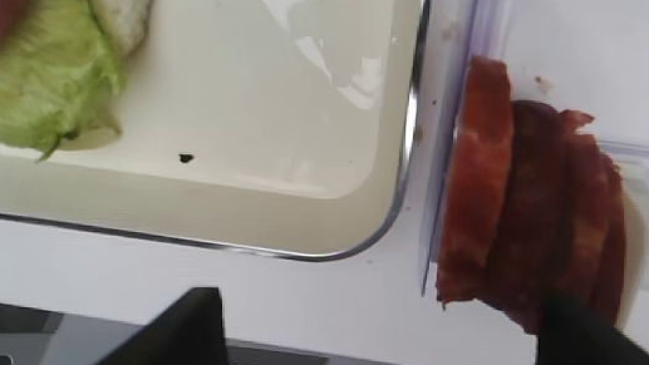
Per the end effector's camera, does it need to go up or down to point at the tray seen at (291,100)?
up

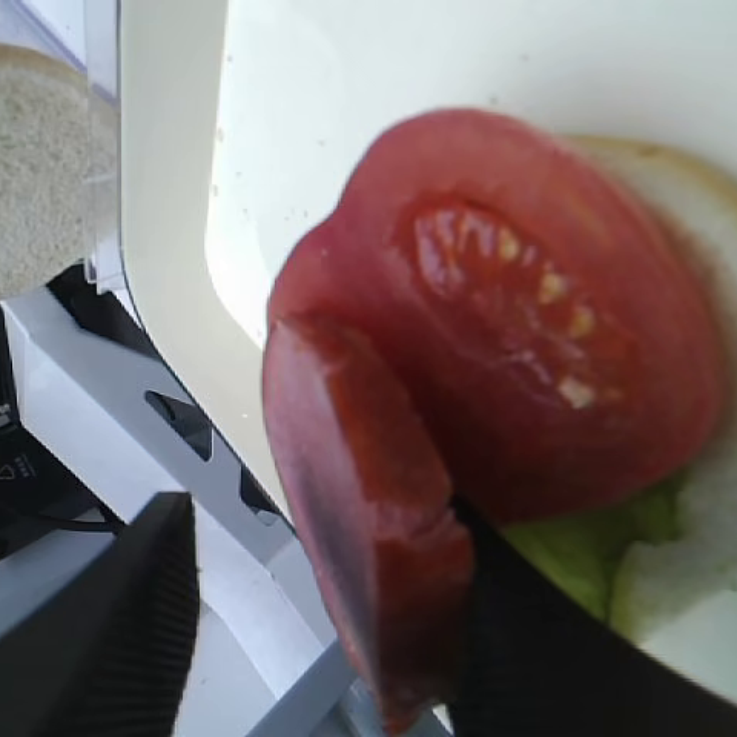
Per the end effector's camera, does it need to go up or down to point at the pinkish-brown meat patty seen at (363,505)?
up

